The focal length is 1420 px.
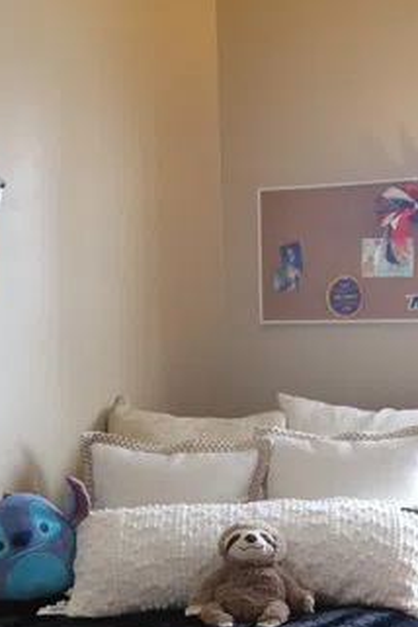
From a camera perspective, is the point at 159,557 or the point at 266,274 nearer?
the point at 159,557

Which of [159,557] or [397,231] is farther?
[397,231]

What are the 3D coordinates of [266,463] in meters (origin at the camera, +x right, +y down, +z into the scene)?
(0.15, 0.38, 3.55)

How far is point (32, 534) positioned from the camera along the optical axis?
3372 mm

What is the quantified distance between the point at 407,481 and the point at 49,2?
157 cm

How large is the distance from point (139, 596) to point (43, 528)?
404mm

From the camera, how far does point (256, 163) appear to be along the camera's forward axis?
4299 mm

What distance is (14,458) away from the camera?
12.0 feet

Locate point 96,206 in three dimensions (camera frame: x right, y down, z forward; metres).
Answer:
(-0.31, -0.30, 3.95)

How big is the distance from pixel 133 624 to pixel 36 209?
1221mm

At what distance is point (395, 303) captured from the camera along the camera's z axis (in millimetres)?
4016

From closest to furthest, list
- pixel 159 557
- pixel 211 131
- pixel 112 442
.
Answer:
pixel 159 557 < pixel 112 442 < pixel 211 131

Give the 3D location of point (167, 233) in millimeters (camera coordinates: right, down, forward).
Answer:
(-124, -234, 4194)

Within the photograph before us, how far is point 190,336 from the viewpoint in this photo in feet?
14.0

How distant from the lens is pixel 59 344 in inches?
150

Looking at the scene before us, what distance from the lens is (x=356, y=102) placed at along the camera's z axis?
13.4 feet

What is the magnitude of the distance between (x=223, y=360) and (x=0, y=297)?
0.96 metres

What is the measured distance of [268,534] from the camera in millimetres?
3049

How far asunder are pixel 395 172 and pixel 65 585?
1510 mm

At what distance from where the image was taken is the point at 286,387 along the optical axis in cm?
423

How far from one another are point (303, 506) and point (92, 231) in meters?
1.13

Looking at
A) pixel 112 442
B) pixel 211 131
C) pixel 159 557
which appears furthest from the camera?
pixel 211 131

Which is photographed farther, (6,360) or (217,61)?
(217,61)
